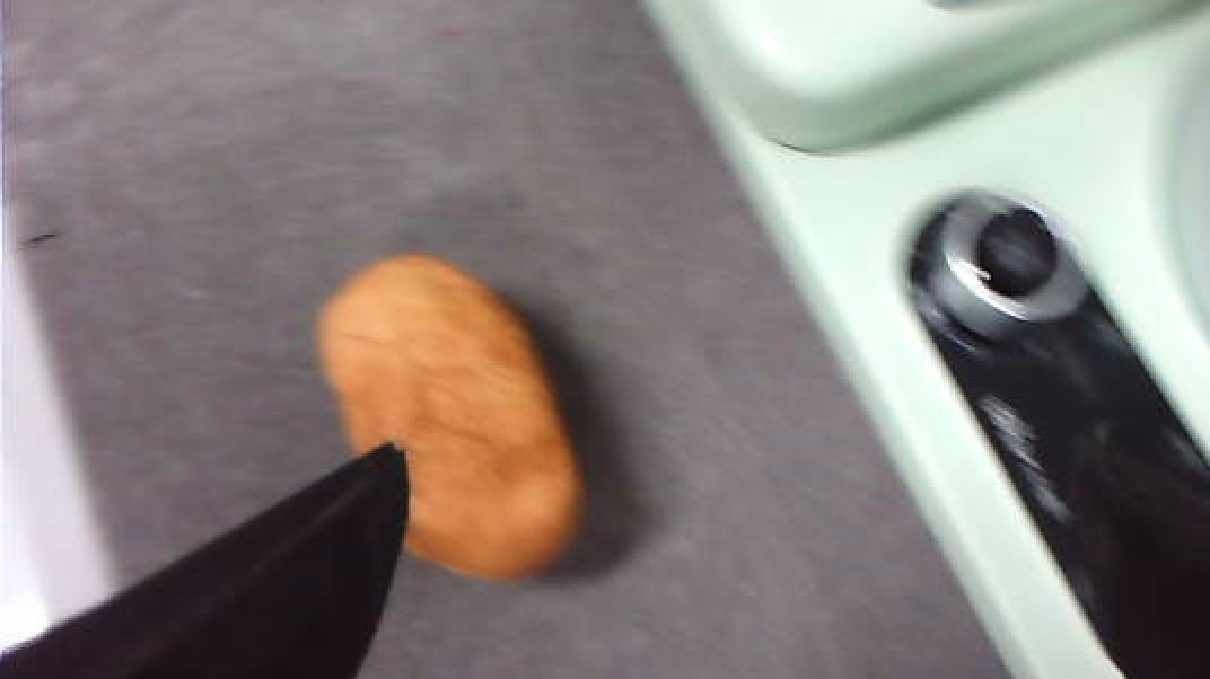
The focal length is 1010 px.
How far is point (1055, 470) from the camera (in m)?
0.25
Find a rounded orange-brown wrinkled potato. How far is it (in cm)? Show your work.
Location: (448, 411)
Edges: (386, 258), (519, 576)
Apparent size = √((519 - 386)² + (576 - 258)²) = 345 px
Real size ≈ 9.1 cm
Depth = focal length × real size / apparent size = 1010 × 9.1 / 345 = 26.6 cm
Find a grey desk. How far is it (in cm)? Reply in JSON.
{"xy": [274, 32], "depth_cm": 34.7}
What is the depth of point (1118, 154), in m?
0.29
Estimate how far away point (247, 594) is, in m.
0.09
